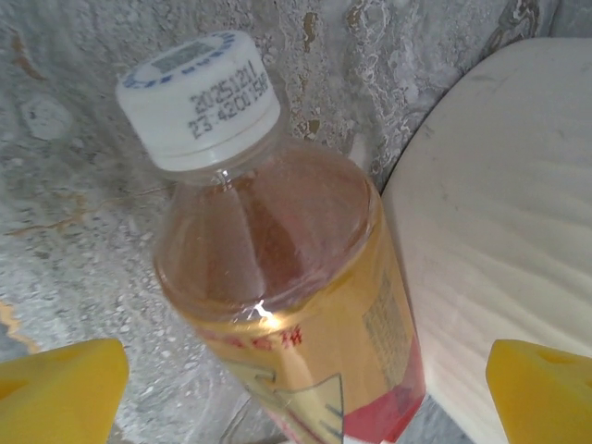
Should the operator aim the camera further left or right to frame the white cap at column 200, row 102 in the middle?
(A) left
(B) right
A
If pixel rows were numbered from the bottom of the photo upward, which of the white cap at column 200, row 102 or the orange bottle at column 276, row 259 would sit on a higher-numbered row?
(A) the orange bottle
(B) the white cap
B
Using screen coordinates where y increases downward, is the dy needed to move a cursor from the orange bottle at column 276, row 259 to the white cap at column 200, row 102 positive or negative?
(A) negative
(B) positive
A
